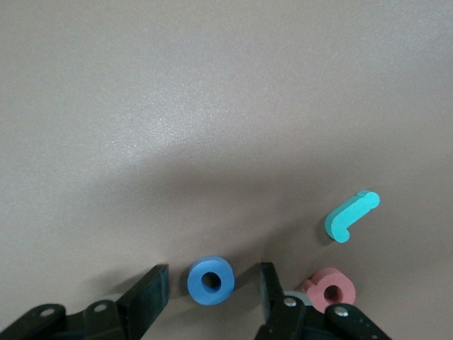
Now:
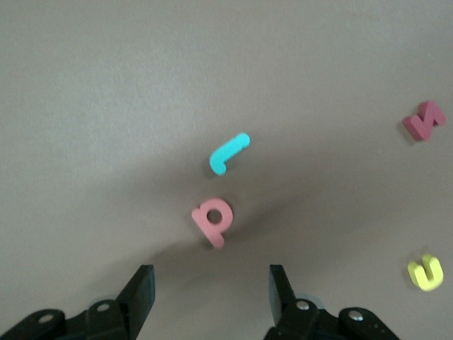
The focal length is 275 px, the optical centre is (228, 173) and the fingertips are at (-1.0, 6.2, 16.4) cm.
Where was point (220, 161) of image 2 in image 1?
[343, 226]
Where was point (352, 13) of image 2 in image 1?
out of view
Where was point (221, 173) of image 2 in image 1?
[343, 240]
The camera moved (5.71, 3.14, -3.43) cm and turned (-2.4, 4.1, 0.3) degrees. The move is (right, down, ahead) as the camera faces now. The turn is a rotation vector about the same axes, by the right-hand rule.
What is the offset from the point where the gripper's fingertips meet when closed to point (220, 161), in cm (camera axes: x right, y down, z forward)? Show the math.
In image 1: (343, 226)
Lens distortion: small
Corrected for the turn = (343, 226) rotated by (2.4, -4.1, -0.3) degrees = (320, 212)
Shift in x = 320 - 220 = 100 px
Pixels from centre = 320 - 228 = 92 px
Depth = (focal length * move right - pixels from centre * move ahead) / shift = (275 * 5.71 - 92 * (-3.43)) / 100 = (1570.25 - (-315.56)) / 100 = 1885.81 / 100 = 18.9 cm
Right of the camera = (x - centre x) * depth / focal length = (220 - 228) * 18.9 / 275 = -0.5 cm
Down from the camera = (y - centre y) * depth / focal length = (161 - 173) * 18.9 / 275 = -0.8 cm
From the fingertips = (right, down, depth) - fingertips = (-0.5, -0.8, 18.9) - (-1.0, 6.2, 16.4) = (0.5, -7.0, 2.5) cm
Is that point where the fingertips would close? no
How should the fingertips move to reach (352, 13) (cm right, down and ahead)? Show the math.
In image 1: out of view, so can't triangulate
Depth by eye ≈ 19.4 cm
Right of the camera = (x - centre x) * depth / focal length = (352 - 228) * 19.4 / 275 = 8.7 cm
Down from the camera = (y - centre y) * depth / focal length = (13 - 173) * 19.4 / 275 = -11.3 cm
From the fingertips = (right, down, depth) - fingertips = (8.7, -11.3, 19.4) - (-1.0, 6.2, 16.4) = (9.7, -17.5, 3.0) cm
Is that point where the fingertips would close? no
